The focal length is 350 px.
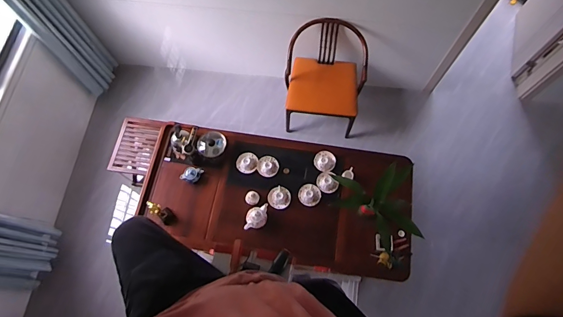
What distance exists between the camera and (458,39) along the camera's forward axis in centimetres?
238.1

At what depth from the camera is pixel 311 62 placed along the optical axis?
2.635 m

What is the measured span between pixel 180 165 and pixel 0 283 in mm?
1287

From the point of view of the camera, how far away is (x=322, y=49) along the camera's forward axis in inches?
101.33

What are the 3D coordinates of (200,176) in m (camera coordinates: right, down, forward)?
(-0.479, 0.104, 2.115)

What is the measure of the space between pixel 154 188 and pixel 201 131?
430 mm

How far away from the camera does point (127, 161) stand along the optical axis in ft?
8.617

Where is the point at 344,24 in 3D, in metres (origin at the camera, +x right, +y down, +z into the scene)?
(0.441, -0.936, 2.431)

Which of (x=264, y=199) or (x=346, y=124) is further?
(x=346, y=124)

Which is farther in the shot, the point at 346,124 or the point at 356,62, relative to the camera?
the point at 346,124

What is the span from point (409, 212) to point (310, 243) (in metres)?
0.590

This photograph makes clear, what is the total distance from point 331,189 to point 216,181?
68.0cm

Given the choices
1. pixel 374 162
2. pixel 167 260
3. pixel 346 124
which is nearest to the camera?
pixel 167 260

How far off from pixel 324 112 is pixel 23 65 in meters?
2.011

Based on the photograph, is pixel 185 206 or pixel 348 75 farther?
pixel 348 75

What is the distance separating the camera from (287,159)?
84.51 inches

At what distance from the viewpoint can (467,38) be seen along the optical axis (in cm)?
233.7

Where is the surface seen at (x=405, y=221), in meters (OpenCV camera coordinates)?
(0.706, 0.360, 1.992)

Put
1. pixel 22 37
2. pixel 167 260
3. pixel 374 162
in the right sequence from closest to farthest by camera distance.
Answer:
pixel 167 260 → pixel 374 162 → pixel 22 37

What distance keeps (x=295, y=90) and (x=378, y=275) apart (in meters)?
1.427

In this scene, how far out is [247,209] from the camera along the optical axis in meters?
2.020

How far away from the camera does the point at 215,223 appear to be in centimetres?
204.9

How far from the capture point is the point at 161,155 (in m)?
2.144
